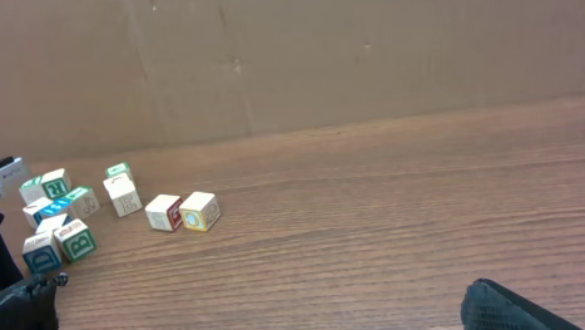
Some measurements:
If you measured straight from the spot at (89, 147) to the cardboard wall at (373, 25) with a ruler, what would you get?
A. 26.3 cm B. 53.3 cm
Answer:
B
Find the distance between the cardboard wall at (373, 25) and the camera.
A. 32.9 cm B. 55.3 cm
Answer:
B
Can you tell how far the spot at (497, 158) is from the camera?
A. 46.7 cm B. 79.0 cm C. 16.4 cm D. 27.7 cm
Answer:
A
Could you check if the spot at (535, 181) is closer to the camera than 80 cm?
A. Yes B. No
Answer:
A
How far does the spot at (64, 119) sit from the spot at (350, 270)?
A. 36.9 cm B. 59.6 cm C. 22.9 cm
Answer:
B
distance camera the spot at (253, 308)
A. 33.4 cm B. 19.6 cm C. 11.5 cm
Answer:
A
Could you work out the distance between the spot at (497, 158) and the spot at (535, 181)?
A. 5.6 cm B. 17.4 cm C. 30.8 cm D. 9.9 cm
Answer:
A
